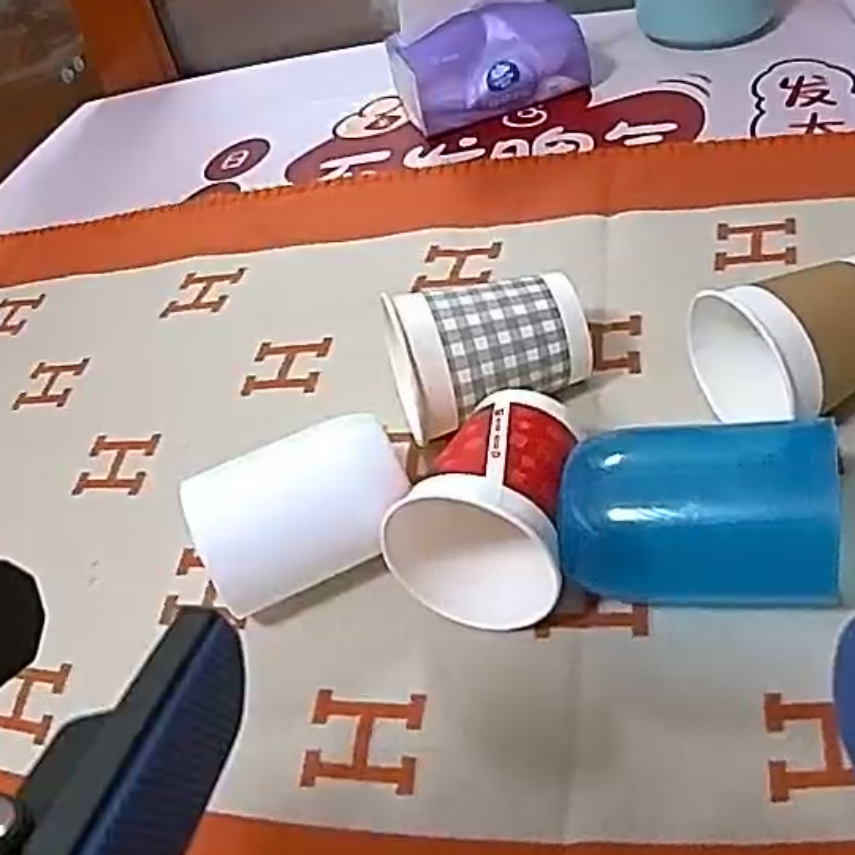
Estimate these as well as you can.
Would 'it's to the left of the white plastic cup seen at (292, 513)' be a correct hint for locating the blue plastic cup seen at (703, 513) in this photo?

no

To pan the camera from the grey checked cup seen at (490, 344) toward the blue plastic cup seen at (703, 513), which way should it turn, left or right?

right

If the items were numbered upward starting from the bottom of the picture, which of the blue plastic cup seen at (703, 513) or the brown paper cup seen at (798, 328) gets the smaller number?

the blue plastic cup

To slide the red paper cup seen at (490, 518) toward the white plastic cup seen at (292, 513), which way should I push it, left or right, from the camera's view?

left

